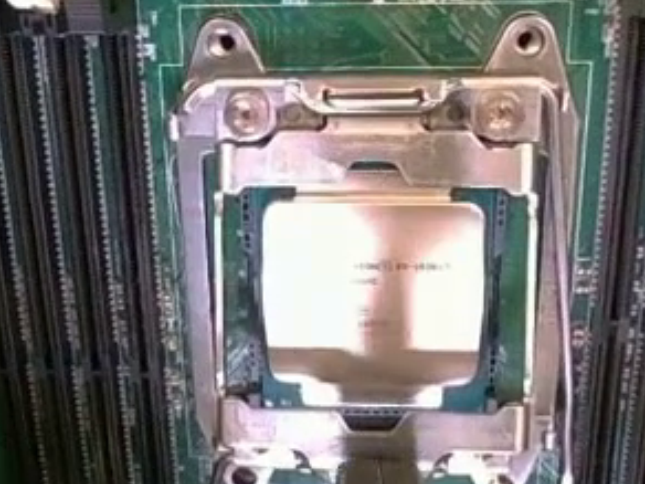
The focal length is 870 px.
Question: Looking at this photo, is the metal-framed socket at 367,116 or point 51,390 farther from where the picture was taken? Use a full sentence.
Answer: Between point 51,390 and the metal-framed socket at 367,116, the one that lies farther from the camera is point 51,390.

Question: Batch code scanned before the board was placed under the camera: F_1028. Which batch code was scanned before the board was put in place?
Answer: The scanned batch code was F_1028.

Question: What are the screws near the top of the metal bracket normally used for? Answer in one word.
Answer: Fastening

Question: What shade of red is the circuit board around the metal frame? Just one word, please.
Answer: Green

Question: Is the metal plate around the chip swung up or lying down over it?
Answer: The metal plate is lying down over the edges of the chip.

